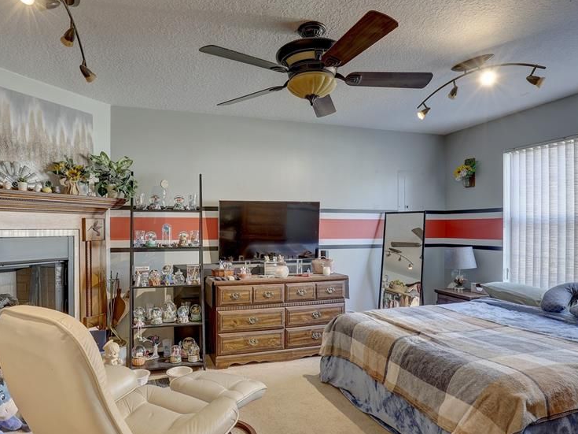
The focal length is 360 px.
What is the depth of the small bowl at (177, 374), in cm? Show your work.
Edge pixels: (167, 377), (191, 367)
Actual span ≈ 21.2 cm
Span in the image = √((191 - 167)² + (377 - 367)²) = 26 px
Depth = focal length × actual span / span in the image = 360 × 21.2 / 26 = 293.5 cm
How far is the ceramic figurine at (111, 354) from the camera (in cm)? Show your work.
Edge pixels: (112, 339), (112, 365)
Actual span ≈ 23.3 cm
Span in the image = 365 - 339 = 26 px
Depth = focal length × actual span / span in the image = 360 × 23.3 / 26 = 322.6 cm
